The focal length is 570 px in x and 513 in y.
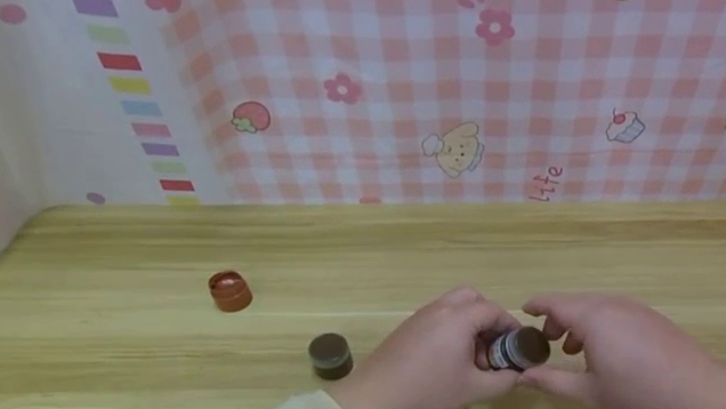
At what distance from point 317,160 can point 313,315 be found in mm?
198

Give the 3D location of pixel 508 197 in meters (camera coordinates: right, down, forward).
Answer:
(0.168, -0.010, 0.656)

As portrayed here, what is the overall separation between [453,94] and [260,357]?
0.33m

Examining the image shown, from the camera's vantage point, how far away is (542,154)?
0.61 meters

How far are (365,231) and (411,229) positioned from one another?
2.05 inches

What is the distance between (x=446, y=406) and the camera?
0.35 m

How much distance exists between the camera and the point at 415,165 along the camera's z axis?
646 millimetres

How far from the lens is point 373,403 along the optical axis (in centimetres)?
34.9

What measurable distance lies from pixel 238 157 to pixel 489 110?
280 millimetres

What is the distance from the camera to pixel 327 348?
491mm

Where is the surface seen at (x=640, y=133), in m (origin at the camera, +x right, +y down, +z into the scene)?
(0.290, -0.087, 0.571)

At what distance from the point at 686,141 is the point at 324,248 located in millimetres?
416

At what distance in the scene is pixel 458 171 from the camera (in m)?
0.64

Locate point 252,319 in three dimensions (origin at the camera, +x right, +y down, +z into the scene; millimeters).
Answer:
(-104, 123, 574)

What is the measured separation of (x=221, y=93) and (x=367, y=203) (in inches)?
7.75

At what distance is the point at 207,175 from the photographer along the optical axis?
2.243 ft

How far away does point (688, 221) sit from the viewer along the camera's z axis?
60.2cm

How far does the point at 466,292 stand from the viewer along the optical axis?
0.42m
